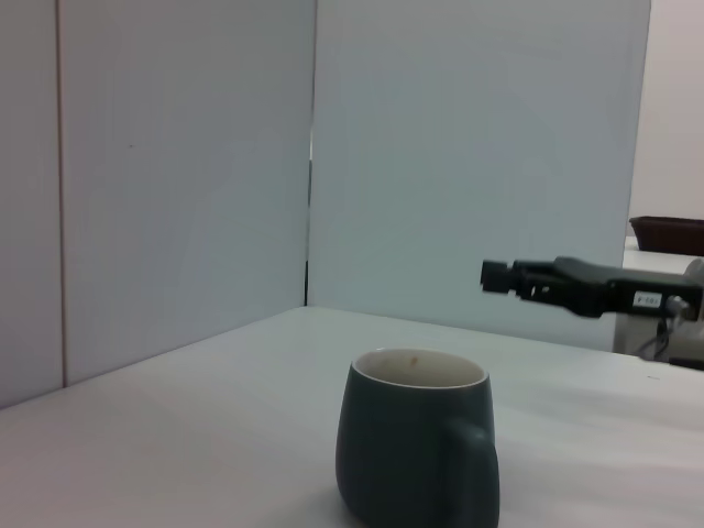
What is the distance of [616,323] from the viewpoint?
760mm

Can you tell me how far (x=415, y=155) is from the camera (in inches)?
32.58

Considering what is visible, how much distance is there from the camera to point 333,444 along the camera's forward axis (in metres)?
0.482

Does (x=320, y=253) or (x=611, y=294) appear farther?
(x=320, y=253)

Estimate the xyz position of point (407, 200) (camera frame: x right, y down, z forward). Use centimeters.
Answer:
(7.9, -8.3, 84.0)

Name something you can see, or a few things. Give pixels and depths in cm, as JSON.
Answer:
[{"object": "cup", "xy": [409, 457], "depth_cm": 35.8}]

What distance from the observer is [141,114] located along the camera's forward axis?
61.0cm

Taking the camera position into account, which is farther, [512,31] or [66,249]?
[512,31]

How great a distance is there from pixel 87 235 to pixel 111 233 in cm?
2.6

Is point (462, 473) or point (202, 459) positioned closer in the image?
point (462, 473)

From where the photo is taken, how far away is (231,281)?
0.764 meters

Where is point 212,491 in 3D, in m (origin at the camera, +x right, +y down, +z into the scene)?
(-0.080, 0.137, 0.411)

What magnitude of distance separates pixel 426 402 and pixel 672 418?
31.0cm

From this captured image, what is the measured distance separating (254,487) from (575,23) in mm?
592

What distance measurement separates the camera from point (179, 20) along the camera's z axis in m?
0.636

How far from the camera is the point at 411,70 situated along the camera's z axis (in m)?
0.813

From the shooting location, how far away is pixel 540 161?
0.767 meters

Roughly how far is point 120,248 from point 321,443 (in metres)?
0.268
